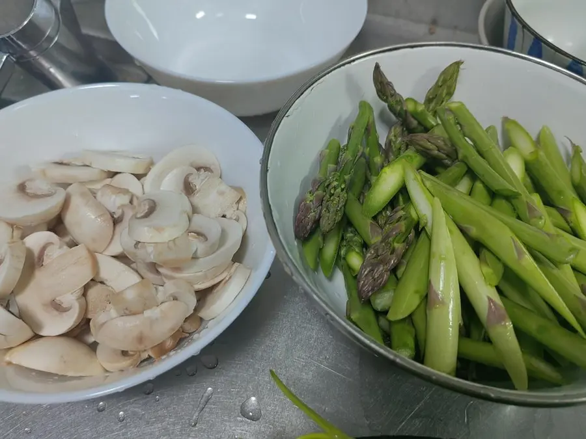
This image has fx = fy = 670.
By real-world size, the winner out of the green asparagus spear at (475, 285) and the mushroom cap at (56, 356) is the green asparagus spear.
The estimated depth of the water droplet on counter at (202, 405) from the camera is 12.2 inches.
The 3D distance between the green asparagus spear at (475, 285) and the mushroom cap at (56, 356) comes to 6.8 inches.
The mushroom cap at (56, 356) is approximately 0.6 inches in width.
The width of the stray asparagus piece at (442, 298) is 0.5 inches.
